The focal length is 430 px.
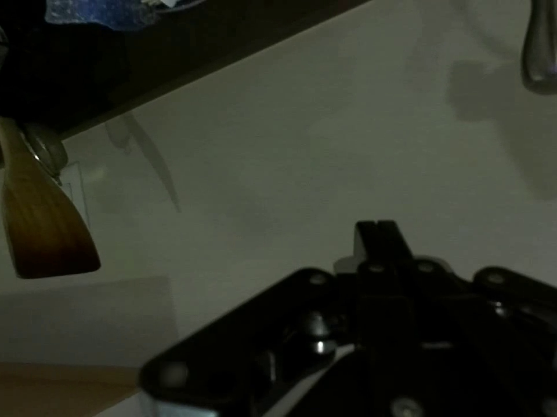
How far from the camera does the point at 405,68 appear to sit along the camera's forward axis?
0.353 metres

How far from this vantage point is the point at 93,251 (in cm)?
41.6

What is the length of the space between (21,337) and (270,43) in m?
0.656

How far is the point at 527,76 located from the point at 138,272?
488 mm

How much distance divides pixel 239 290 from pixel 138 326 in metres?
0.181

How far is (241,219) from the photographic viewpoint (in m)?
0.457

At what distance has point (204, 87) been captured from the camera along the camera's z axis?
47.9 cm

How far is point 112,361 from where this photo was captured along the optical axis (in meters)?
0.594

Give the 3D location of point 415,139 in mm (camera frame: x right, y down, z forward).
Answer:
(114, -58, 350)

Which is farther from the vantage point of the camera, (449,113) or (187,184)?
(187,184)

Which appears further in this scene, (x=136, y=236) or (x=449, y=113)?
(x=136, y=236)

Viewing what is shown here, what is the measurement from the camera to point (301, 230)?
0.415 metres

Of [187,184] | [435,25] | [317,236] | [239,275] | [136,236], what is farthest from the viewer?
[136,236]

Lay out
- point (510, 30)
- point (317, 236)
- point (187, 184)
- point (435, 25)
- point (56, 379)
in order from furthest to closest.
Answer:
point (56, 379)
point (187, 184)
point (317, 236)
point (435, 25)
point (510, 30)

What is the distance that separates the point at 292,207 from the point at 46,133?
281mm

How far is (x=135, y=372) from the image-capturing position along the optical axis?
1.840ft

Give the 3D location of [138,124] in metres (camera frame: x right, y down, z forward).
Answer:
(-0.173, -0.105, 0.542)

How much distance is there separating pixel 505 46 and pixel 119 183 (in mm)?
467

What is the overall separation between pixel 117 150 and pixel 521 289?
1.775 feet

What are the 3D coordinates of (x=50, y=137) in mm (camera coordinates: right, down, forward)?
(-246, -77, 476)

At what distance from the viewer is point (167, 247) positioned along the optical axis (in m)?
0.524

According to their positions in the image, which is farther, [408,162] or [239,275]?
[239,275]

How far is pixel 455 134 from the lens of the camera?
332 mm
